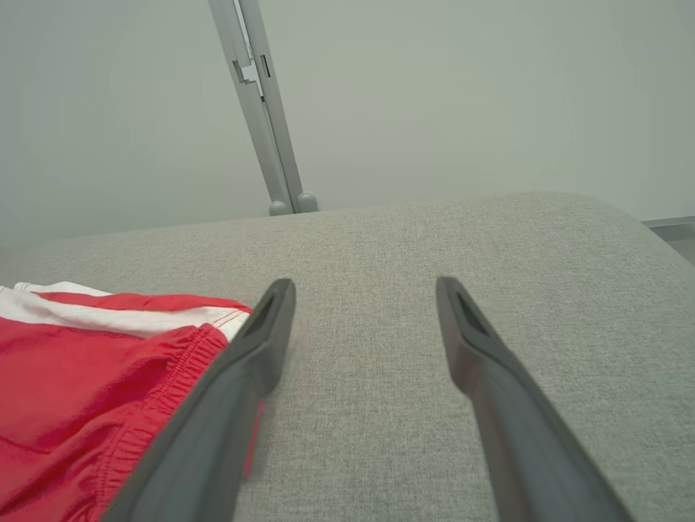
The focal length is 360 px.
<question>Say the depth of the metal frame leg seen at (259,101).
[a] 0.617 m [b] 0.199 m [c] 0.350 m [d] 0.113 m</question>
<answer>a</answer>
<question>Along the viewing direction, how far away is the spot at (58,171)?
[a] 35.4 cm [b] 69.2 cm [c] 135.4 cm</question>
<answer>b</answer>
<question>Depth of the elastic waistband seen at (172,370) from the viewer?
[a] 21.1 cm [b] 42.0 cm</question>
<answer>a</answer>
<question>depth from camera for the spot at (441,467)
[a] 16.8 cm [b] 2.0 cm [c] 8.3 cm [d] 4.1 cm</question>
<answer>a</answer>
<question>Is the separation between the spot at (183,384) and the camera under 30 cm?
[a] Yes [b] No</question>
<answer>a</answer>
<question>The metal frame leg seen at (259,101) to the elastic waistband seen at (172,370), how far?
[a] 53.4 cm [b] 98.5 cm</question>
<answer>a</answer>
